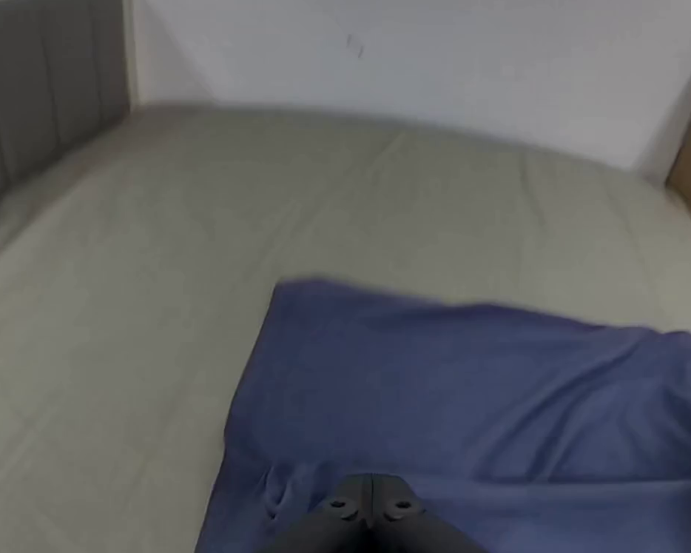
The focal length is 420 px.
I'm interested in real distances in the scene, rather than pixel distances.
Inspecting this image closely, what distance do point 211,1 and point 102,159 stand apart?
1.644 ft

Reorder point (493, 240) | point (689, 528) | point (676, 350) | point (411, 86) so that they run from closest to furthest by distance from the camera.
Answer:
point (689, 528), point (676, 350), point (493, 240), point (411, 86)

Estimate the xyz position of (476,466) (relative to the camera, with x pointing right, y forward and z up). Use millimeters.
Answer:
(98, 286, -144)

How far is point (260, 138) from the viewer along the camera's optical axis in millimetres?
791

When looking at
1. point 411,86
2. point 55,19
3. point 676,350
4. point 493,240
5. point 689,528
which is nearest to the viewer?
point 689,528

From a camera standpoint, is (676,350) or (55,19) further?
(55,19)

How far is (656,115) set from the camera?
87.1cm

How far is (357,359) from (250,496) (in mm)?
153

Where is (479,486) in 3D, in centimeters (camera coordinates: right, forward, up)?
(9.7, 27.2, -15.5)

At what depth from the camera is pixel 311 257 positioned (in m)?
0.482

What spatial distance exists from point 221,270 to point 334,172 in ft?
1.007

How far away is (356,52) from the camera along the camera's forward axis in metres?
0.917

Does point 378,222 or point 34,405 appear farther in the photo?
point 378,222

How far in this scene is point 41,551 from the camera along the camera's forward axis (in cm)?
19.6

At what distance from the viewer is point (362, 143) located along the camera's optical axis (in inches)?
31.89

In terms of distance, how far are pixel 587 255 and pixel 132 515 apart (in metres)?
0.628

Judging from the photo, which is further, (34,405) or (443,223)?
(443,223)

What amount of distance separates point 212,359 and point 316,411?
0.105 m

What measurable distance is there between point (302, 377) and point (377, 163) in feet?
1.597

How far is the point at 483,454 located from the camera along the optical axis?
294mm

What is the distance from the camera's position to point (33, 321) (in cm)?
35.9

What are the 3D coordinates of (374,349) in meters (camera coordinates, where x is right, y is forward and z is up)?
(0.026, 0.374, -0.066)

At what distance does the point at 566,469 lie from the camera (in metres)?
0.281
